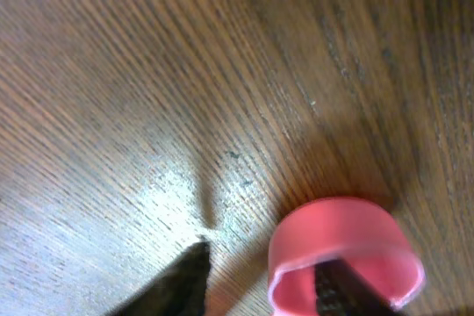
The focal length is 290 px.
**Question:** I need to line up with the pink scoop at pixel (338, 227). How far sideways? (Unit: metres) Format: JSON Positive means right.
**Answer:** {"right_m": 0.02}

